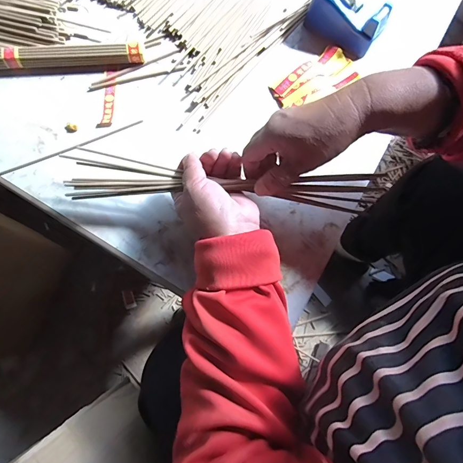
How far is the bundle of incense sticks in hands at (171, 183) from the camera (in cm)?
33.1
